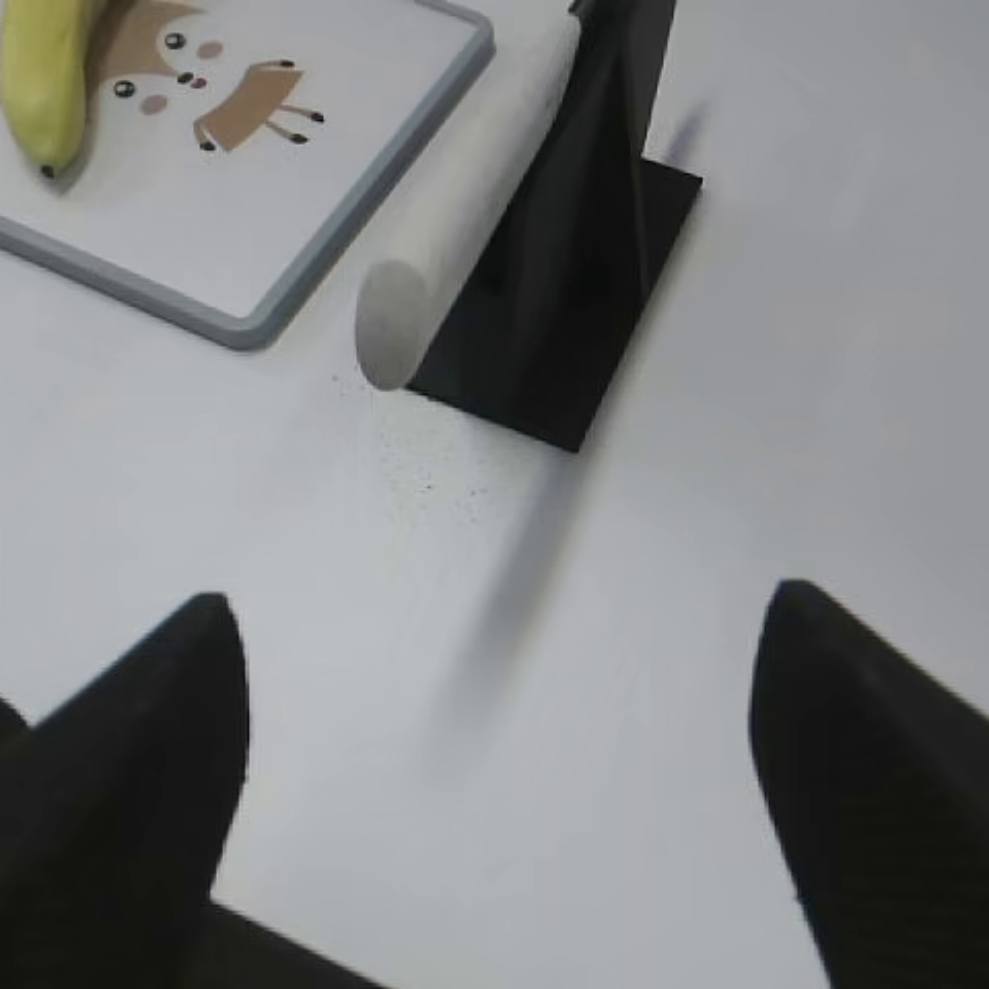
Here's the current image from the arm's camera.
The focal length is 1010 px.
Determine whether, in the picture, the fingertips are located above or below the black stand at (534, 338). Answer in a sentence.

The fingertips appear below the black stand at (534, 338) in the picture.

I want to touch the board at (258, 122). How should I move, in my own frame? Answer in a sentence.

Seen from the gripper's frame, the fingertips reach the board by moving 10.4cm left, 2.1cm up and 37.7cm forward.

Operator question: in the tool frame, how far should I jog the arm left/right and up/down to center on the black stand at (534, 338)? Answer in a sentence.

The alignment correction needed for the black stand at (534, 338) in the tool frame is 1.5cm right and 3.9cm down.

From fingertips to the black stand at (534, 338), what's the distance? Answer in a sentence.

The distance separating the black stand at (534, 338) from the fingertips is 25.4cm.

